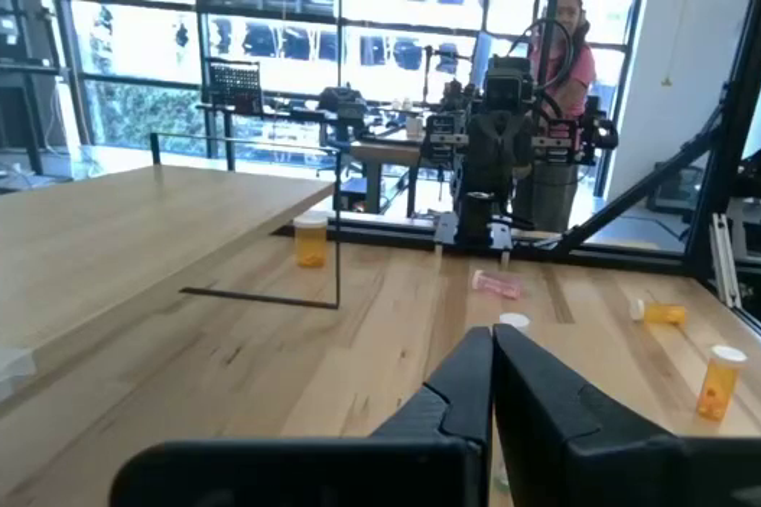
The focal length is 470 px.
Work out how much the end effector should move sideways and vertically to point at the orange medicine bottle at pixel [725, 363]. 219 mm to the right; 152 mm down
